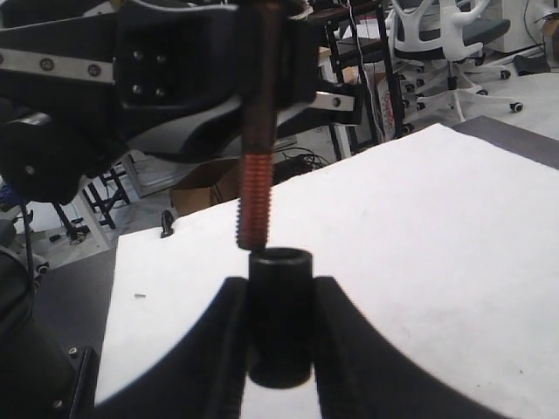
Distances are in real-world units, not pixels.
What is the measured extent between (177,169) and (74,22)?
3010mm

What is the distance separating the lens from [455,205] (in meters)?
0.53

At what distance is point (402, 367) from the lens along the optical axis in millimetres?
74

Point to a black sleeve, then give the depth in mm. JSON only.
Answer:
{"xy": [280, 327], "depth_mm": 106}

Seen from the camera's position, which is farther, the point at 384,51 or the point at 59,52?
the point at 384,51

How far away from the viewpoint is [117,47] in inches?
6.00

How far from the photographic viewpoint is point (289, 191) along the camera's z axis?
700 mm

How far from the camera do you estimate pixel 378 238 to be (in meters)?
0.52

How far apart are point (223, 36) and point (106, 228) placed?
267.5 cm

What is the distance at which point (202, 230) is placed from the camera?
0.67 metres

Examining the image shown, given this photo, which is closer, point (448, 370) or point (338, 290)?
point (338, 290)

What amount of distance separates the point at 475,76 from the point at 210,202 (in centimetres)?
198.0

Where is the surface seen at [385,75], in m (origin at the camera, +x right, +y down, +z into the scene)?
(0.564, -0.616, 2.318)

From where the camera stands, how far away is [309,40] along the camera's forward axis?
111 millimetres

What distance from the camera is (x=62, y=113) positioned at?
0.536 ft

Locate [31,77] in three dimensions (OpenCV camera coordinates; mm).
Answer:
(-87, -39, 151)

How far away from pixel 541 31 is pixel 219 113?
330.7cm

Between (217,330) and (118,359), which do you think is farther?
(118,359)
